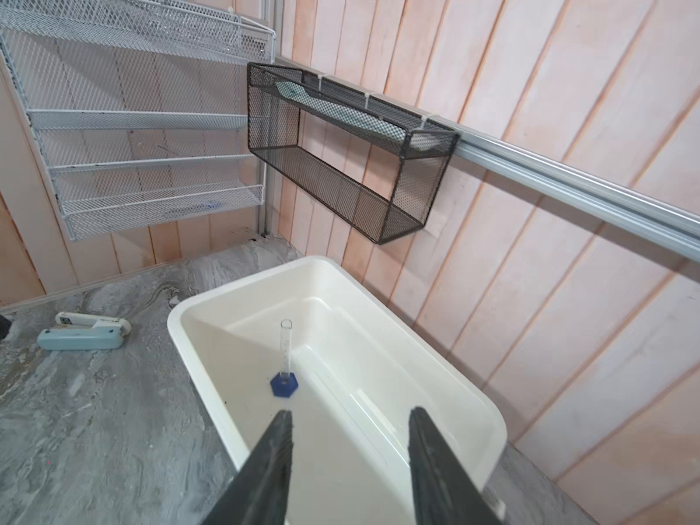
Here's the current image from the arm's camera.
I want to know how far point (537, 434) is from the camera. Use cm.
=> 44.8 centimetres
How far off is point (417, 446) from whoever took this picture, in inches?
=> 3.3 inches
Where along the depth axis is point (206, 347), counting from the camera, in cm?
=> 37.7 centimetres
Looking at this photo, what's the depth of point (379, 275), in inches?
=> 23.4 inches
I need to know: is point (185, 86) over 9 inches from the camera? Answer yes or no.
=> Yes
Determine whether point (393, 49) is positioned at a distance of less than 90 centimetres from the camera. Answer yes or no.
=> Yes
